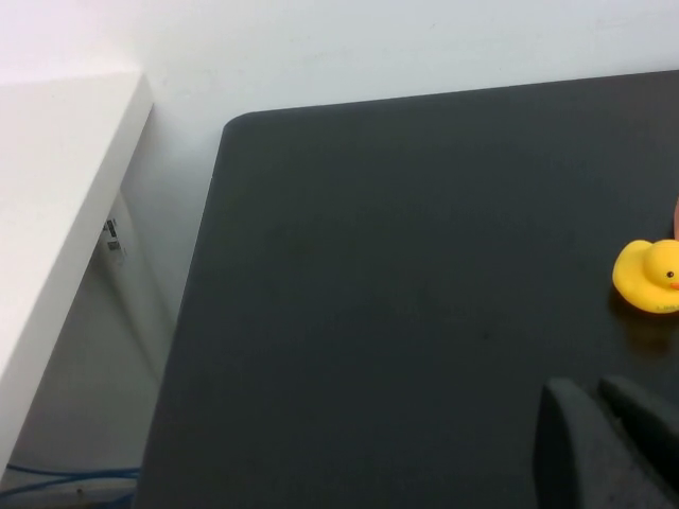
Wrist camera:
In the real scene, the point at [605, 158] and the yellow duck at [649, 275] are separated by 169 millimeters, point to point.
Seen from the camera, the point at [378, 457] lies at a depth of 346 millimeters.
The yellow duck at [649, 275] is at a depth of 382 millimeters.
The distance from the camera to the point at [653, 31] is 617 millimeters.
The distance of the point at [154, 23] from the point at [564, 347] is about 475 millimeters.
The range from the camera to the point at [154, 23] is 616 millimeters.
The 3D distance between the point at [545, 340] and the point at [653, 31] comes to 393 millimeters.
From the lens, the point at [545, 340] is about 386 millimeters away.
